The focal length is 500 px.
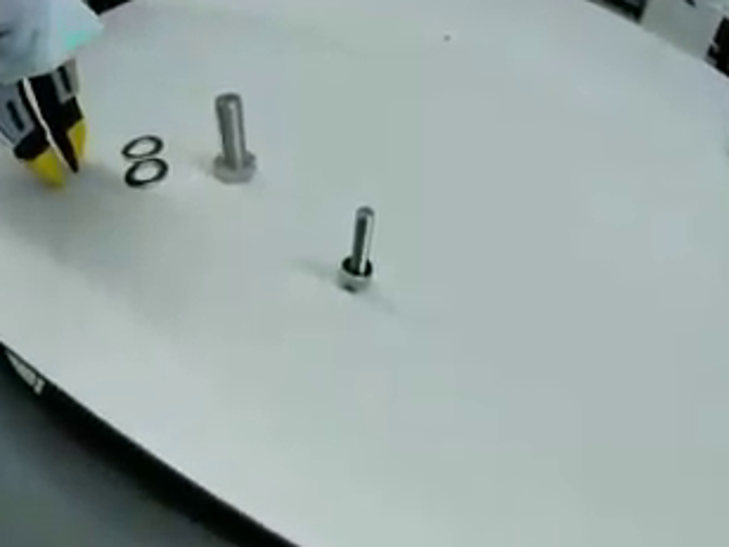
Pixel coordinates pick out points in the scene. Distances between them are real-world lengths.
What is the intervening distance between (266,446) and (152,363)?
0.279 ft

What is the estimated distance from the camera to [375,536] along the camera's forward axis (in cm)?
21.9

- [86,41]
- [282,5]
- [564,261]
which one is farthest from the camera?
[282,5]

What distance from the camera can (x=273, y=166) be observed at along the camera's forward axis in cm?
39.1

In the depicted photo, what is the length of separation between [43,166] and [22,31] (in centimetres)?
14.8

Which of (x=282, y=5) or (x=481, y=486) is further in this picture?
(x=282, y=5)

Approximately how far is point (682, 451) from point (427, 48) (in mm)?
510

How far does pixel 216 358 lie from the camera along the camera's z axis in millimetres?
274

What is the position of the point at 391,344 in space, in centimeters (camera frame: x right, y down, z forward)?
(1.6, 4.1, 29.4)

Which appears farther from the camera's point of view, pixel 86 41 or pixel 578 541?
pixel 86 41

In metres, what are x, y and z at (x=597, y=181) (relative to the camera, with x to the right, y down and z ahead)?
(0.225, -0.097, 0.443)

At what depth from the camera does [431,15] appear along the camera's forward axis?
66.8 cm

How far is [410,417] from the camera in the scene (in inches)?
10.41

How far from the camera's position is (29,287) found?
294 mm

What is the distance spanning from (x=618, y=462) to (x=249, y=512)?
0.22 meters

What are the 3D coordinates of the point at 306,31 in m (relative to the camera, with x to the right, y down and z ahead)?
(-0.060, -0.309, 0.580)

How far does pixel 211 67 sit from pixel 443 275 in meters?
0.36

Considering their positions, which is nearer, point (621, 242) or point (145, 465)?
point (145, 465)

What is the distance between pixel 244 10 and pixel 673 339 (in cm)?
64.1

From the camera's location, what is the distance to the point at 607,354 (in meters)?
0.31

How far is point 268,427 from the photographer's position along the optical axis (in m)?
0.25

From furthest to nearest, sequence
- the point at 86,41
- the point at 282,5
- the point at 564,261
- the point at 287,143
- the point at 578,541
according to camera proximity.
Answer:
1. the point at 282,5
2. the point at 287,143
3. the point at 564,261
4. the point at 86,41
5. the point at 578,541

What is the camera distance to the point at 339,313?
0.998 ft
